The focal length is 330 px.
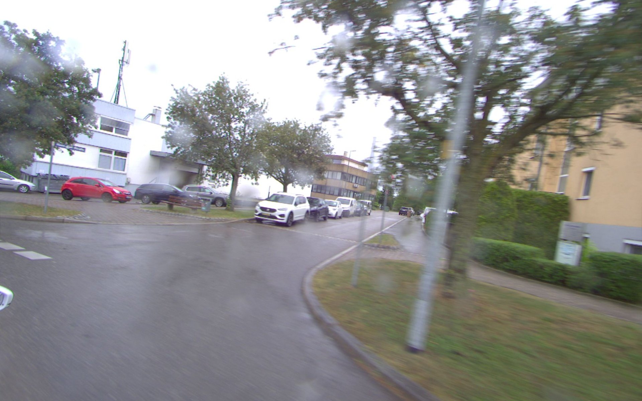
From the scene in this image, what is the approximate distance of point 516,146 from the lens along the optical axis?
5345 millimetres

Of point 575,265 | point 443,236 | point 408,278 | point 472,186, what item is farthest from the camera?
point 575,265

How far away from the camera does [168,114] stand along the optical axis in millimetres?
17899

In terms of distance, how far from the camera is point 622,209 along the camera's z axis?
11.8 m

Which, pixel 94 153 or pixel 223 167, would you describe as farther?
pixel 94 153

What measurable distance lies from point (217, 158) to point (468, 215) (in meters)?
15.2

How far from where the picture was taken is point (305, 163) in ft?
80.6

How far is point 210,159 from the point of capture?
17.9 meters

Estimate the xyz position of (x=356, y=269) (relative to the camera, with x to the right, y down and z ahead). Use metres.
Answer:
(0.77, 1.28, 7.37)

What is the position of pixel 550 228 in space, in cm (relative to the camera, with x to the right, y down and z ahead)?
(1019, 83, 1476)

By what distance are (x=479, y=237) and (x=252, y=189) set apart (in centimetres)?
3583

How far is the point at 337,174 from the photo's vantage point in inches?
2771

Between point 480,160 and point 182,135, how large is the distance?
51.4 feet

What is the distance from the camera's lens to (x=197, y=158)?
17.2 meters

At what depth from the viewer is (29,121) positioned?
11.7m

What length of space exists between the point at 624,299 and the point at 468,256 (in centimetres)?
561

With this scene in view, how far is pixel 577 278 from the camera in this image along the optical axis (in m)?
8.58

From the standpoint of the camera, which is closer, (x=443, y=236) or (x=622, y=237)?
(x=443, y=236)

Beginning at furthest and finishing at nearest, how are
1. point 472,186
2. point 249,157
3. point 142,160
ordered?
point 142,160 → point 249,157 → point 472,186

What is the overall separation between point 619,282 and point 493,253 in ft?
12.6

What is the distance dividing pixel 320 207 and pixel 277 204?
5851 mm

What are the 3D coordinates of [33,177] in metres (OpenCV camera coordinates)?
(-23.56, -2.50, 26.95)
